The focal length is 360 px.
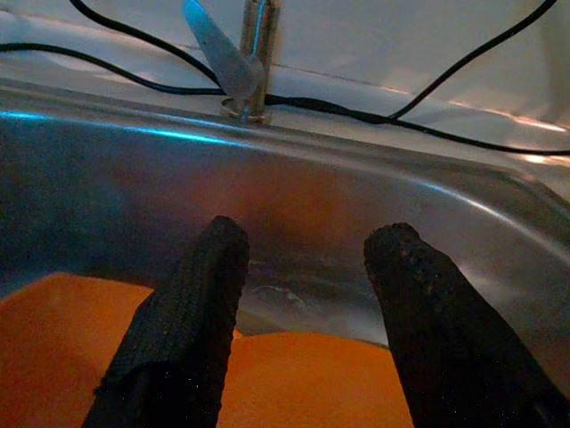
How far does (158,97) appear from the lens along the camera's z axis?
0.32m

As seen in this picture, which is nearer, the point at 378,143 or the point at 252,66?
the point at 252,66

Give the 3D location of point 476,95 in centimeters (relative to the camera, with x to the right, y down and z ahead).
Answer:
(20.3, -12.2, 37.6)

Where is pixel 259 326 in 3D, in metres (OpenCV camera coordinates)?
(-0.025, 0.113, 0.345)

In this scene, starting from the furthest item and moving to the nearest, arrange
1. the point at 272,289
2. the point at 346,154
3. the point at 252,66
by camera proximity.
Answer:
the point at 272,289 → the point at 346,154 → the point at 252,66

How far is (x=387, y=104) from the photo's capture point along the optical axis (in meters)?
0.36

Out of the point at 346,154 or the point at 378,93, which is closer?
the point at 346,154

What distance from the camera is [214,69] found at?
0.865 ft

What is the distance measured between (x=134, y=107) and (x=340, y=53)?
0.647 ft

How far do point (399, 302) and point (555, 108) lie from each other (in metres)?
0.44

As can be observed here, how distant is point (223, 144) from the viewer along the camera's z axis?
283 mm

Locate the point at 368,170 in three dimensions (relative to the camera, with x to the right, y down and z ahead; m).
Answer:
(0.070, -0.034, 0.300)

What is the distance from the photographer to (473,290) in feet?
0.23

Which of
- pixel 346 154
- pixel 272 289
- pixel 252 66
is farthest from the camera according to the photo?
pixel 272 289

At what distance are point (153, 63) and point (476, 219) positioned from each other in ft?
1.02

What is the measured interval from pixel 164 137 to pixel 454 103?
0.978 ft

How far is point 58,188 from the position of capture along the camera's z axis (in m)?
0.28

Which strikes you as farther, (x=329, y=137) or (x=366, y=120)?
(x=366, y=120)

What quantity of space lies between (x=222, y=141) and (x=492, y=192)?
0.23m

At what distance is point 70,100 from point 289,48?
0.641 ft

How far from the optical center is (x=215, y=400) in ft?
0.21

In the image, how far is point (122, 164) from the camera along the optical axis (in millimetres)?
278

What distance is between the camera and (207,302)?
6.5 cm
